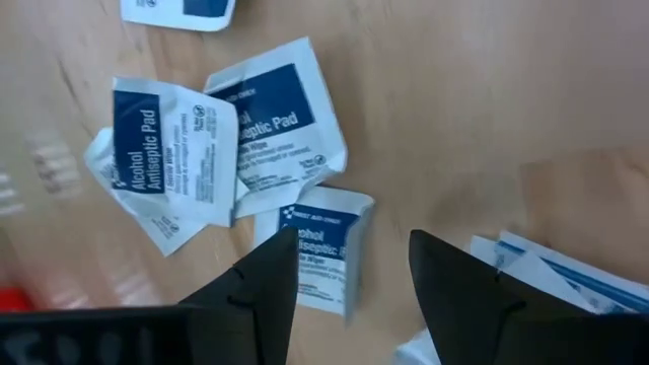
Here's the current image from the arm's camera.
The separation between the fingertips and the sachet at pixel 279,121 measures 4.7 centimetres.
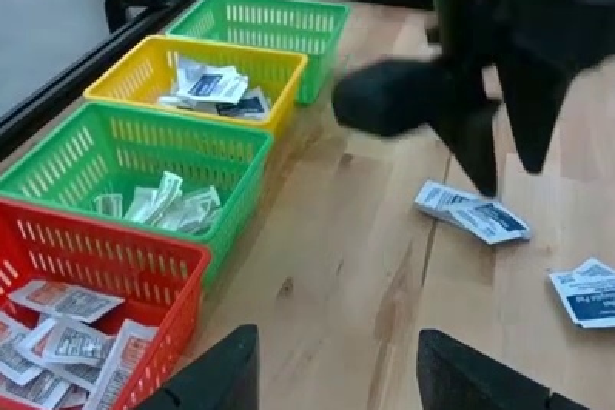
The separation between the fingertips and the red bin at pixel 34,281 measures 28.5 centimetres.
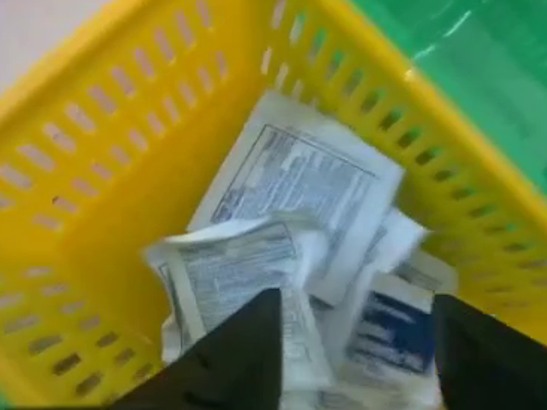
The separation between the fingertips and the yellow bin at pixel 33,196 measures 9.3 centimetres.
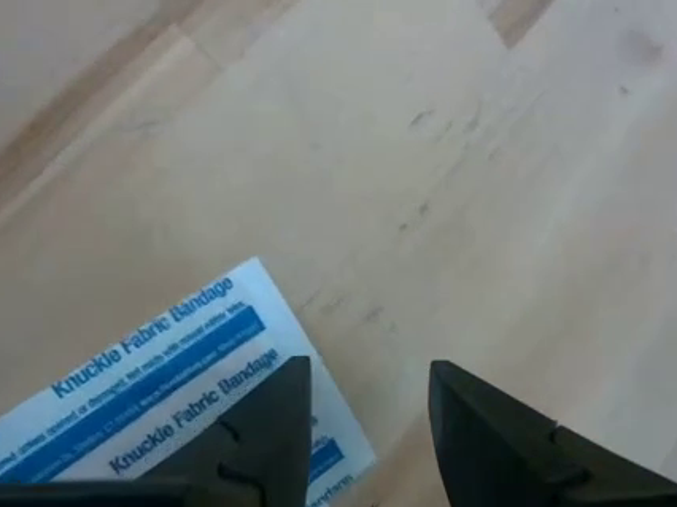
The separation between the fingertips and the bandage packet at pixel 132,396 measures 4.9 centimetres.
